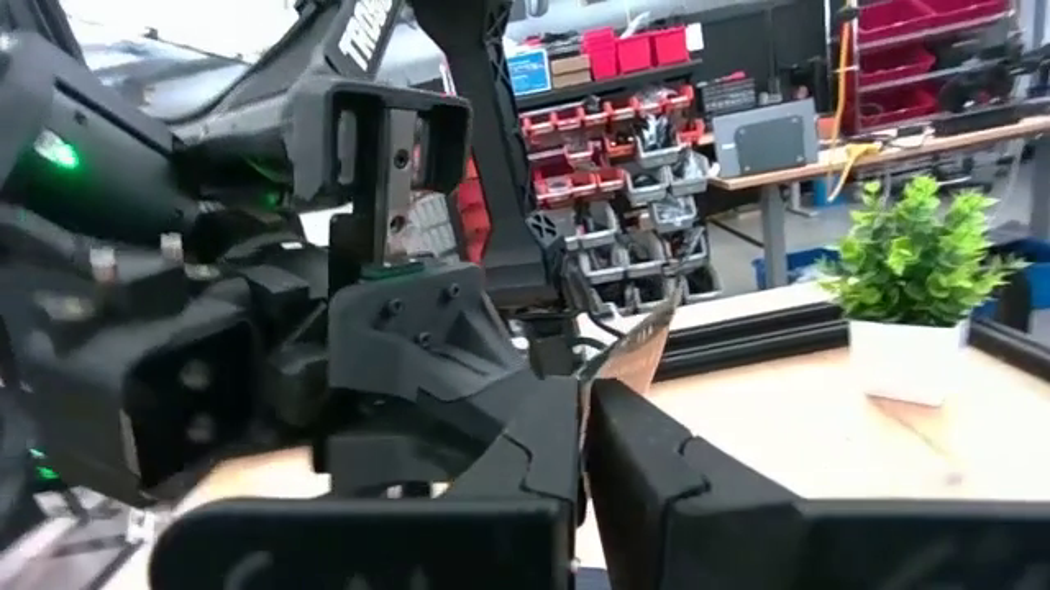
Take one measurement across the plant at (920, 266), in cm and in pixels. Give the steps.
Actual size: about 15.6 cm
Opposite edges: (859, 386), (958, 193)
Size in pixels = sqrt((958 - 859)^2 + (386 - 193)^2) = 217 px
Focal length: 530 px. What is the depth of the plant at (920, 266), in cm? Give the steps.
Distance = focal length * actual size / size in pixels = 530 * 15.6 / 217 = 38.1 cm
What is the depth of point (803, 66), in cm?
319.7
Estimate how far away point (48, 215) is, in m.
0.158
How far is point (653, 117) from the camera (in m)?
1.886
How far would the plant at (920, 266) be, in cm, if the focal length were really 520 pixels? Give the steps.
Distance = focal length * actual size / size in pixels = 520 * 15.6 / 217 = 37.4 cm
